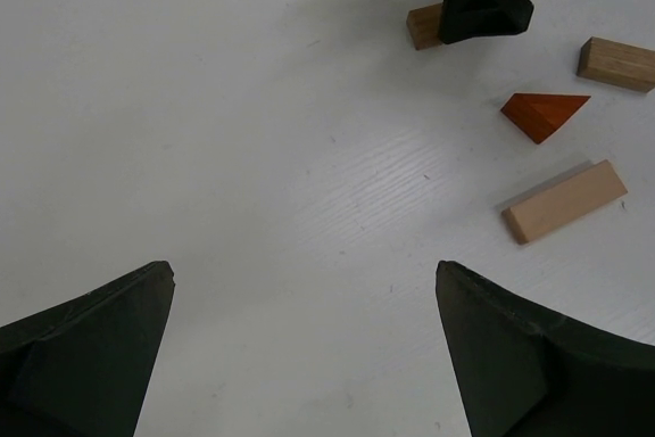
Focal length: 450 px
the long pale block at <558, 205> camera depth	33 centimeters
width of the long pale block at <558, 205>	3 centimeters
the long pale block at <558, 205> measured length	9 centimeters
